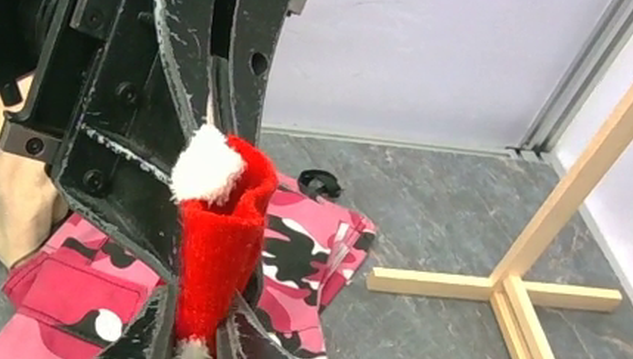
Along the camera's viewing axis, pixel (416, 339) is 63.1 cm out.
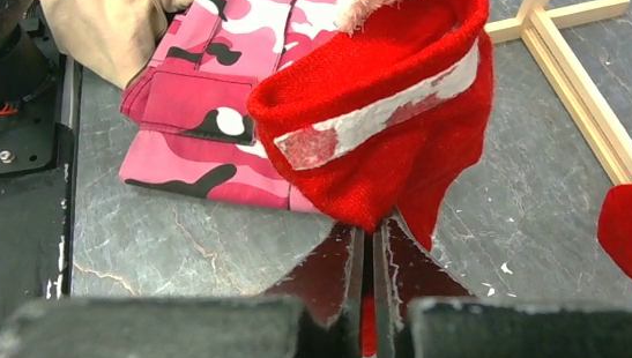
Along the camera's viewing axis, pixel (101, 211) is 45.2 cm out.
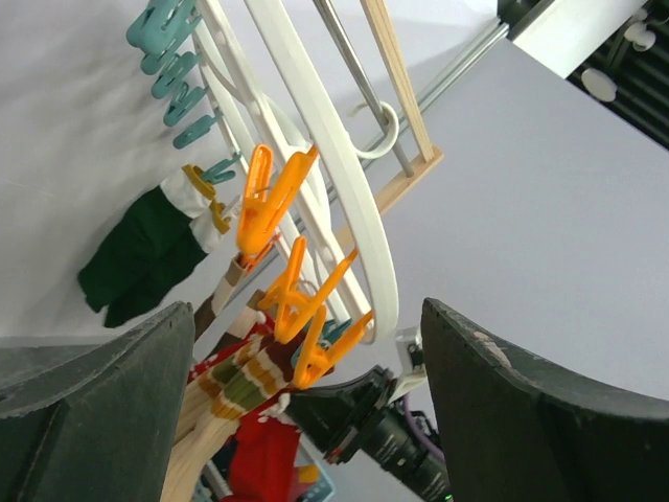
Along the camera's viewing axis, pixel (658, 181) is 80.8 cm out.
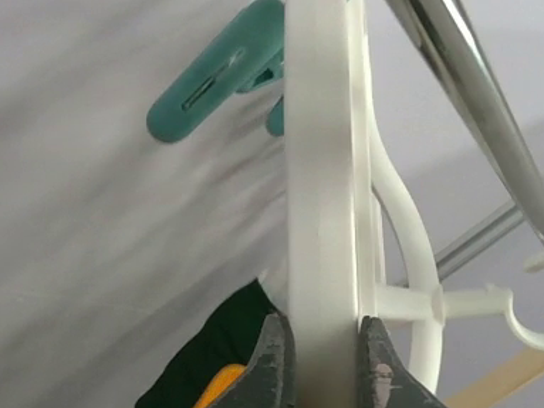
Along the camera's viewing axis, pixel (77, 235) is 46.4 cm out.
